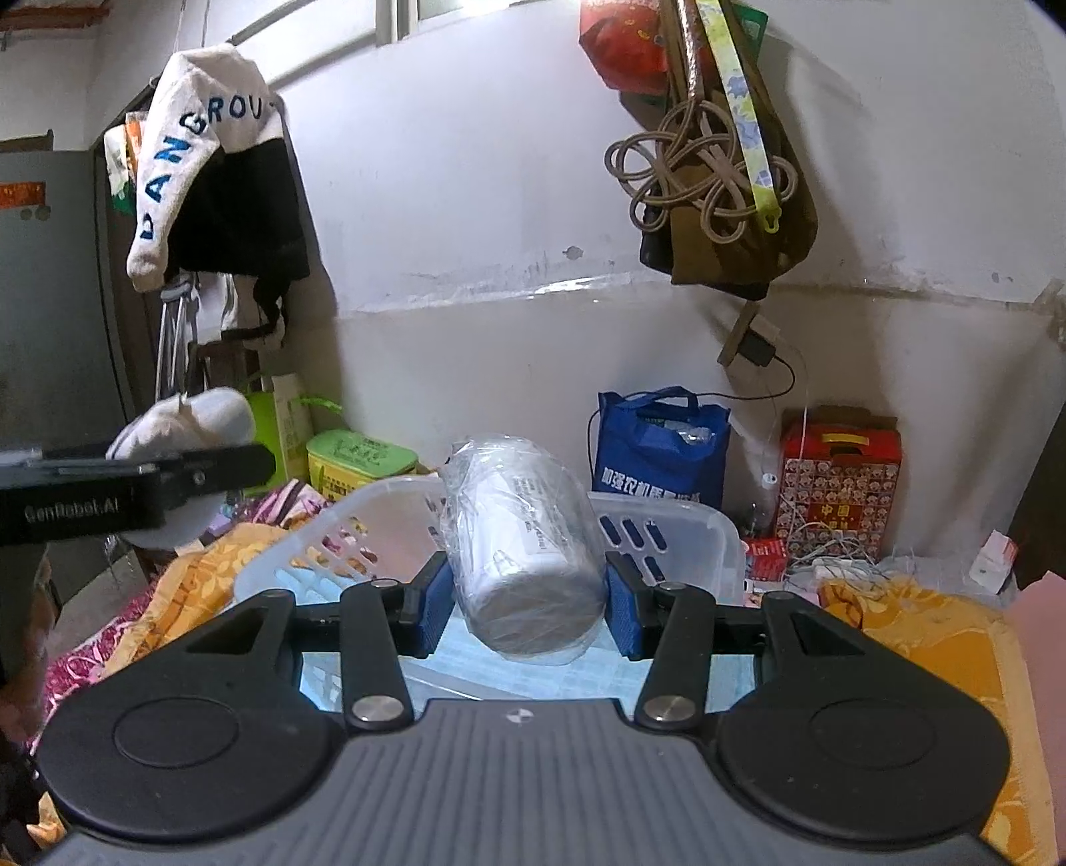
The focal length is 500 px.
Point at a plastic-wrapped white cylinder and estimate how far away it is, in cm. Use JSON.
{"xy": [524, 540], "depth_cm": 11.9}
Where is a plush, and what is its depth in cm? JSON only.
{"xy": [187, 427], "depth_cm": 16.0}
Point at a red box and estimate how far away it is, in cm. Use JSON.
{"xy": [840, 473], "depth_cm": 82.7}
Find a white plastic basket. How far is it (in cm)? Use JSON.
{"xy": [673, 527], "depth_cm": 31.2}
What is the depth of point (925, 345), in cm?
72.5
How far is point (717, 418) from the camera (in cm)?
87.8
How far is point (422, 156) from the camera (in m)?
0.961
